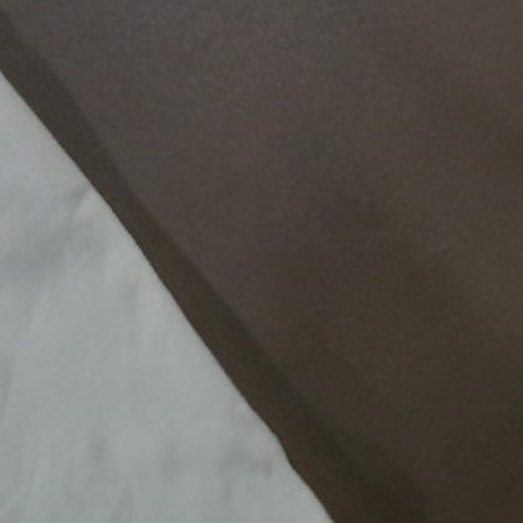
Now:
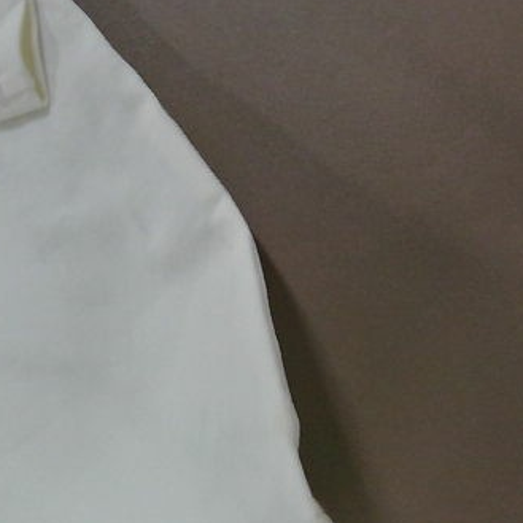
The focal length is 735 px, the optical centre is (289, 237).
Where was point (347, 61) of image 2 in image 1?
[223, 27]
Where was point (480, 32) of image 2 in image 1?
[385, 0]
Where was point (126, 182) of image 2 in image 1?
out of view
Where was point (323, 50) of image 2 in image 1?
[195, 13]
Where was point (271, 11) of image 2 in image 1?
out of view
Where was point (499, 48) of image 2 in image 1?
[407, 20]
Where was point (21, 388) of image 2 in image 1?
out of view
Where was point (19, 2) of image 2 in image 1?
out of view
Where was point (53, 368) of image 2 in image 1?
out of view
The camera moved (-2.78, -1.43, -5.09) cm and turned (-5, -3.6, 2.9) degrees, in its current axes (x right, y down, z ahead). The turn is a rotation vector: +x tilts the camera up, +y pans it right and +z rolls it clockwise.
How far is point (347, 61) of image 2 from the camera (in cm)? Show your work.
Match in image 1: (223, 27)
Lens distortion: small
Without the rotation = (223, 27) rotated by (5, 3.6, -2.9) degrees = (256, -41)
Disparity in y = -41 - 61 = -102 px
Pixels from centre = -41 - 237 = -278 px
Depth = (focal length * move down - pixels from centre * move ahead) / disparity = (735 * (-1.43) - (-278) * (-5.09)) / (-102) = (-1051.05 - 1415.02) / (-102) = -2466.07 / (-102) = 24.2 cm
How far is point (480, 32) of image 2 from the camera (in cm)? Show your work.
Match in image 1: (385, 0)
Lens distortion: small
Without the rotation = (385, 0) rotated by (5, 3.6, -2.9) degrees = (422, -82)
Disparity in y = -82 - 32 = -114 px
Pixels from centre = -82 - 237 = -319 px
Depth = (focal length * move down - pixels from centre * move ahead) / disparity = (735 * (-1.43) - (-319) * (-5.09)) / (-114) = (-1051.05 - 1623.71) / (-114) = -2674.76 / (-114) = 23.5 cm
